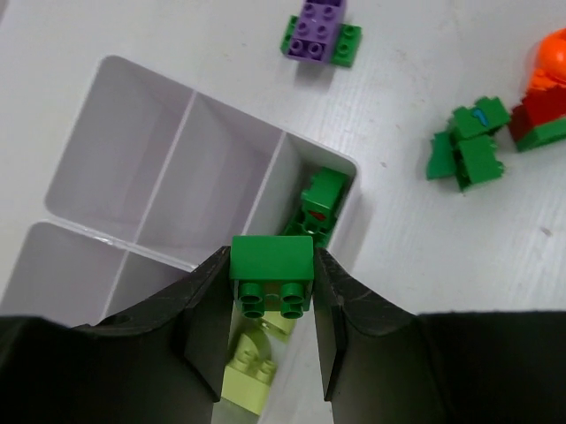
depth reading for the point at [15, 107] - 0.37 m
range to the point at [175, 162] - 0.20 m
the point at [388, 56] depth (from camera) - 0.29 m
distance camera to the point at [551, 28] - 0.26 m
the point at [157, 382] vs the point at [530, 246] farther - the point at [530, 246]
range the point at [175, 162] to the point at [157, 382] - 0.16 m
